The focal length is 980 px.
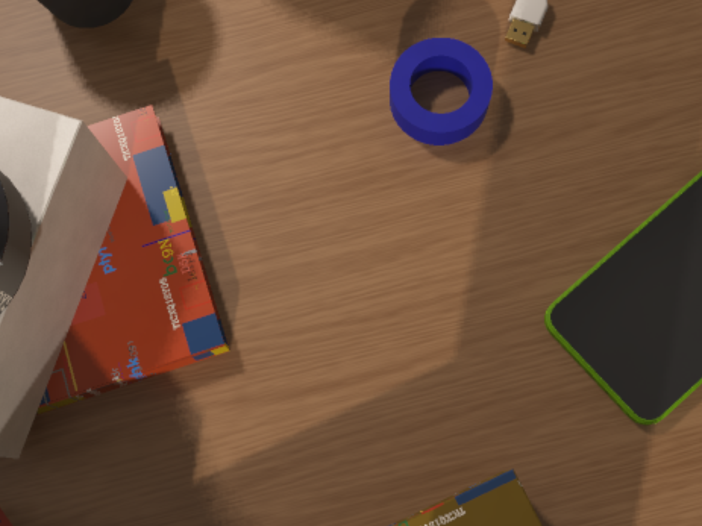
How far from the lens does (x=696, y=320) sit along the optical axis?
48.4 centimetres

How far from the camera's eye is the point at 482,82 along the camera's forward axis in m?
0.504

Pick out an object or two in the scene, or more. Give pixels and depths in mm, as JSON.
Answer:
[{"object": "plug", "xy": [526, 17], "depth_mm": 523}]

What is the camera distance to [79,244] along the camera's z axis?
46.2 cm

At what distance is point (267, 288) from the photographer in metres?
0.502

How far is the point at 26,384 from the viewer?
0.449 meters

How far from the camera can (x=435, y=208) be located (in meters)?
0.509

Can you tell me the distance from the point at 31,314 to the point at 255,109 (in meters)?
0.168

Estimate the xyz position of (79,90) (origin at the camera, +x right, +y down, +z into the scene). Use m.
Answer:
(-0.148, -0.094, 0.530)

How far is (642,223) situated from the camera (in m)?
0.498

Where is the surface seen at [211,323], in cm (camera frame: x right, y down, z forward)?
(-6.9, 3.0, 48.1)

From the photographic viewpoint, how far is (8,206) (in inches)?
15.01
